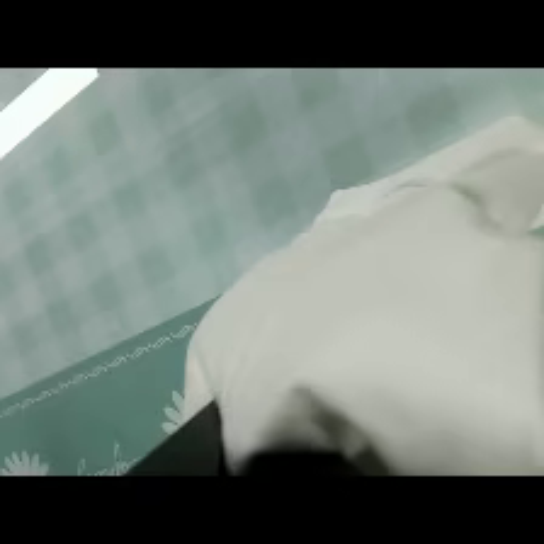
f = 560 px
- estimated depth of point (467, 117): 454 mm
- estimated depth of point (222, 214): 563 mm
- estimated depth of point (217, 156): 562 mm
